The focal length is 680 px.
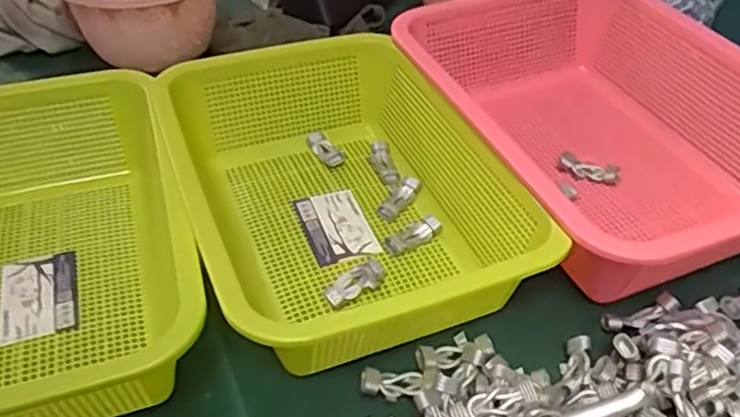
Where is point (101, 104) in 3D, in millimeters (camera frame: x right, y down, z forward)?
(-185, -72, 474)

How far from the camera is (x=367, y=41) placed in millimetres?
520

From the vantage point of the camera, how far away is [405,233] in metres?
0.457

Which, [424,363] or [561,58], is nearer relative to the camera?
[424,363]

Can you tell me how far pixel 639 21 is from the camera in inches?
22.38

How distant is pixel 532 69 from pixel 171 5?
30.8cm

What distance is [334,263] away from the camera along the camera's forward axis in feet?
1.438

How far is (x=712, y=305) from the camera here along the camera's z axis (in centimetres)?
40.5

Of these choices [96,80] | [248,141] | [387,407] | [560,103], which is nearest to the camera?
[387,407]

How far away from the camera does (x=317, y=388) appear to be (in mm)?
373

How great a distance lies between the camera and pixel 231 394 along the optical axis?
1.230 feet

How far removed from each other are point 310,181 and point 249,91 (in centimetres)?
8.1

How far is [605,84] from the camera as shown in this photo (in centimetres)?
58.6

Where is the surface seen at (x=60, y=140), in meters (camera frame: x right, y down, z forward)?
(-0.216, -0.048, 0.480)

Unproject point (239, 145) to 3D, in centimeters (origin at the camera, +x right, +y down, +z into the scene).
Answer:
(-9.9, -4.8, 51.8)

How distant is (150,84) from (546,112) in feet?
1.073

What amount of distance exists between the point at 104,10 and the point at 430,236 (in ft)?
1.022

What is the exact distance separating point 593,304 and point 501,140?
209mm

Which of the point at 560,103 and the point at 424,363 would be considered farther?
the point at 560,103

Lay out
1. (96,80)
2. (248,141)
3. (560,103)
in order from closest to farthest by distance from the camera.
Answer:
(96,80) → (248,141) → (560,103)

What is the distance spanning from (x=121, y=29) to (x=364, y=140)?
0.225 metres

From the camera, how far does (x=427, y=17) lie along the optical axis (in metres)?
0.539

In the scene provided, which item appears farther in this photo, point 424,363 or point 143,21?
point 143,21
